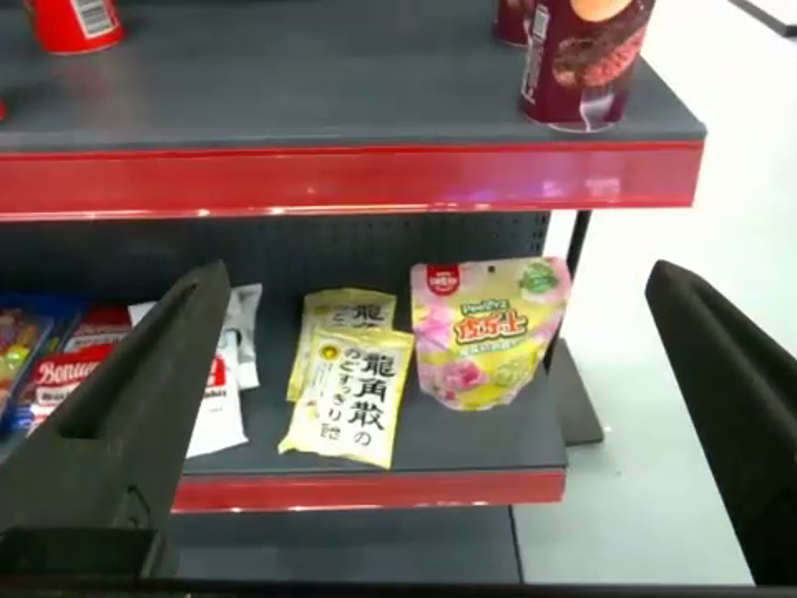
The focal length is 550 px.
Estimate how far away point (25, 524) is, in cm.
6.6
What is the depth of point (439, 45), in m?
0.440
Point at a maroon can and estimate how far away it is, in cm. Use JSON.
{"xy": [580, 60], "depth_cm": 30.0}
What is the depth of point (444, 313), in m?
0.594
